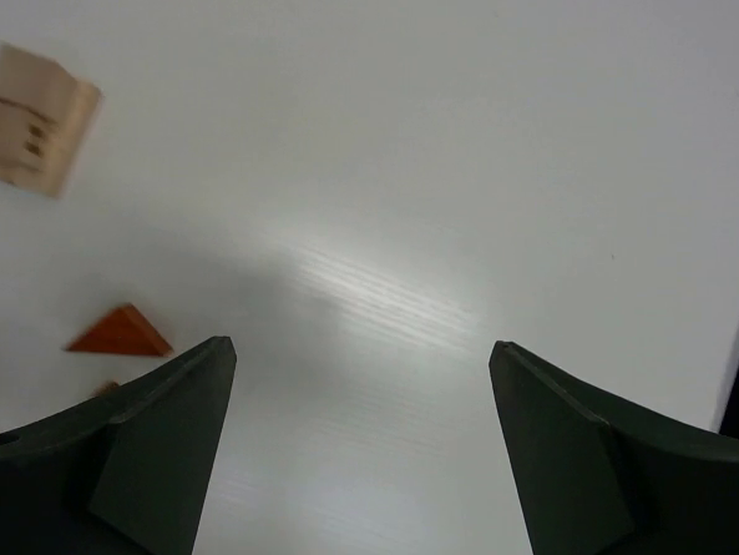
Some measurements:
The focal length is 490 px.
real distance the spot at [459, 366] to the spot at [470, 501] - 10.2 centimeters
d(the spot at [705, 554], the spot at [233, 487]) - 31.9 centimeters
the spot at [566, 82] camera distance - 37.1 centimeters
the spot at [45, 235] depth - 30.6 centimeters
viewer distance to the spot at [459, 366] - 35.7 centimeters
